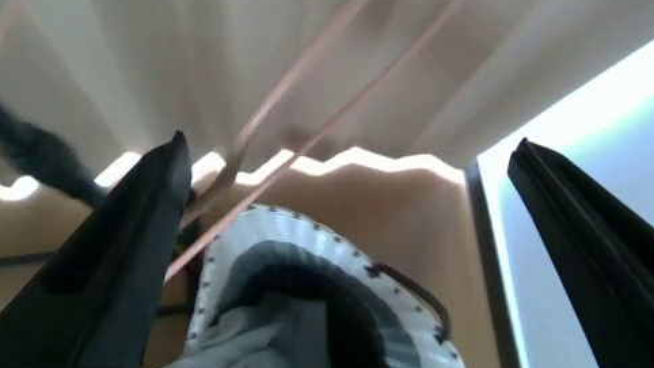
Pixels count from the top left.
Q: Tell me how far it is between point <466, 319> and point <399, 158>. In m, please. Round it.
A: About 0.44 m apart.
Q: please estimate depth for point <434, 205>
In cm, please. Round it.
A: 117 cm from the camera.
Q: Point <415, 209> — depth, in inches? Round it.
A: That's 46 in.
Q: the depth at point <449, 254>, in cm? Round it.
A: Around 115 cm.
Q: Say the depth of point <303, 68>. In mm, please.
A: It's 720 mm away.
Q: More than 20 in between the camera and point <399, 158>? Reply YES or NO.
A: YES
